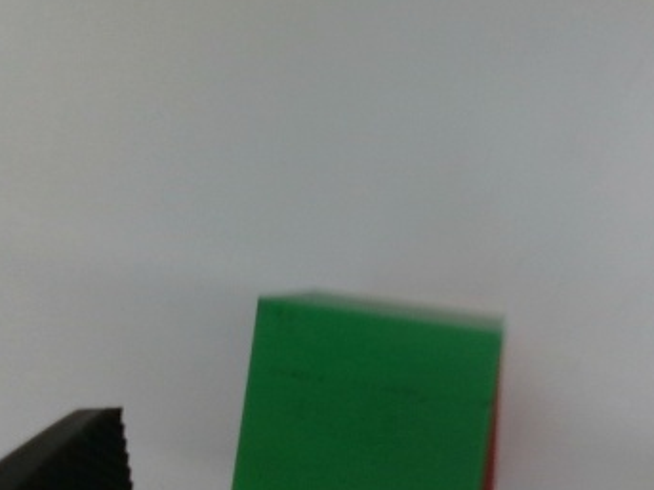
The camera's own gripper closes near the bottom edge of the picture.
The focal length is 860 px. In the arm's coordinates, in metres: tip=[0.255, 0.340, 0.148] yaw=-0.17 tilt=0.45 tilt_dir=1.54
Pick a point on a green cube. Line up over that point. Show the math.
Green cube: pixel (372, 376)
Where the gripper would land: (453, 440)
Error right in the image ≈ -0.015 m
Error up in the image ≈ 0.012 m
Image right, in the arm's axes = (cos(yaw), sin(yaw)) = (cos(-0.17), sin(-0.17)) = (0.986, -0.169)
Image up, in the arm's axes = (-sin(yaw), cos(yaw)) = (0.169, 0.986)
Move = error right × image right + error up × image up = -0.015 × (0.986, -0.169) + 0.012 × (0.169, 0.986) = (-0.013, 0.014) m
Target = tip + move = (0.255, 0.340) + (-0.013, 0.014) = (0.242, 0.354) m
Distance to move = √((-0.013)² + 0.014²) = 0.019 m
Lined up to begin with (within 0.02 m)? 0.019 < 0.02, so yes
